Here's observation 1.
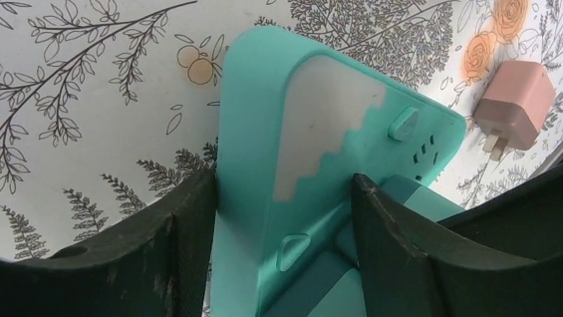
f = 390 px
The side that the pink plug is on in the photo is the right.
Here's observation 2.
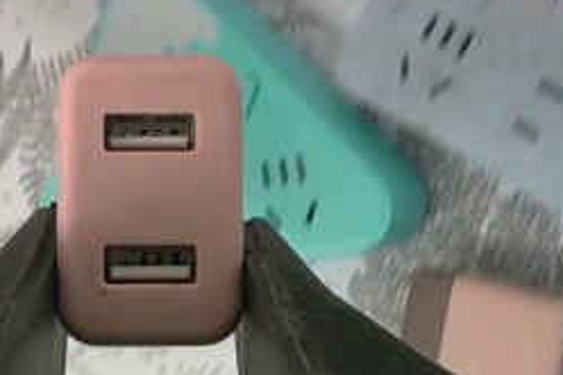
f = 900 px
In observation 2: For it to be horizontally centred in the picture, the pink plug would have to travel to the right.
